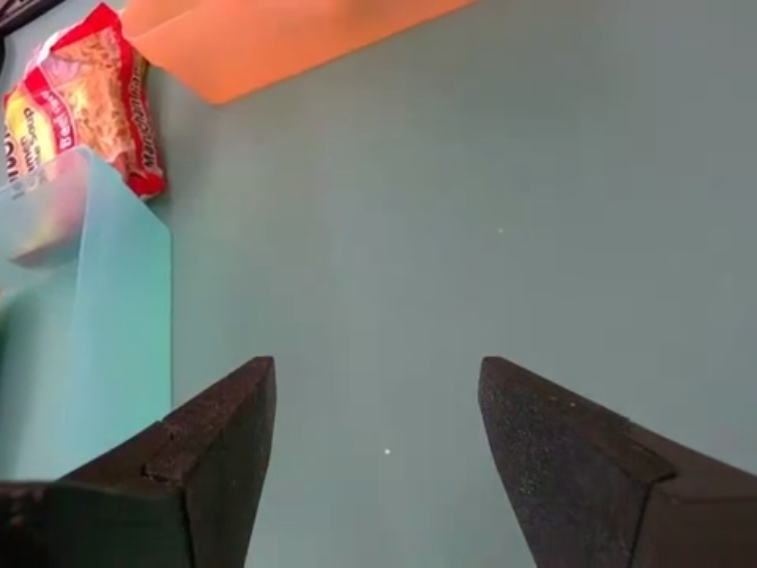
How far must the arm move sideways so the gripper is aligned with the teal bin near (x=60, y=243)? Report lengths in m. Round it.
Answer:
For the teal bin near (x=60, y=243): 0.18 m left.
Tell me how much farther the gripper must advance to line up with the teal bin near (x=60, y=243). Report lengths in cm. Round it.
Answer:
21 cm more.
